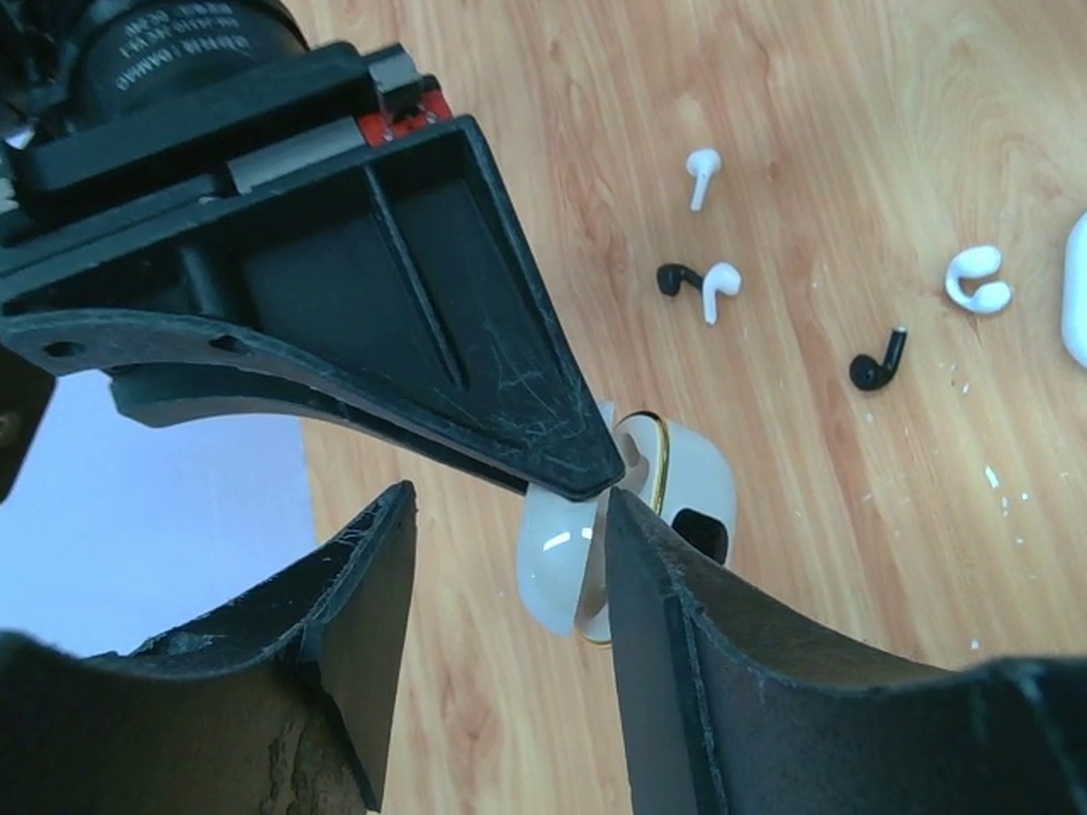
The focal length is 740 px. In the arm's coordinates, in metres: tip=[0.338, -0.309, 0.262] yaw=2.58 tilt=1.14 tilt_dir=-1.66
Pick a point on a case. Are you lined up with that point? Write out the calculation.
Case: at (685, 484)
Going straight down, the gripper lands at: (543, 498)
Offset right in the image ≈ 0.019 m
Offset up in the image ≈ 0.004 m
Image right, in the arm's axes = (cos(yaw), sin(yaw)) = (cos(2.58), sin(2.58)) = (-0.846, 0.533)
Image up, in the arm's axes = (-sin(yaw), cos(yaw)) = (-0.533, -0.846)
Move = offset right × image right + offset up × image up = 0.019 × (-0.846, 0.533) + 0.004 × (-0.533, -0.846) = (-0.018, 0.007) m
New position = tip + move = (0.338, -0.309) + (-0.018, 0.007) = (0.320, -0.302) m
Length of the move = √((-0.018)² + 0.007²) = 0.019 m
Lined up (within 0.02 m)? 0.019 < 0.02, so yes
